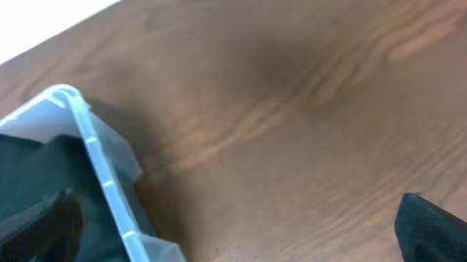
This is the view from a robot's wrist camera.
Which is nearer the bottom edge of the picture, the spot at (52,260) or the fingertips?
the spot at (52,260)
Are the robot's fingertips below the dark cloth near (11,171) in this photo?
yes
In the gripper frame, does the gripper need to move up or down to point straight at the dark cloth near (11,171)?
down
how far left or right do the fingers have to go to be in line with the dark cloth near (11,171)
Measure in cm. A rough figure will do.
22 centimeters left
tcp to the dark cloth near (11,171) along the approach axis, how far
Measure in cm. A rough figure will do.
17 centimeters
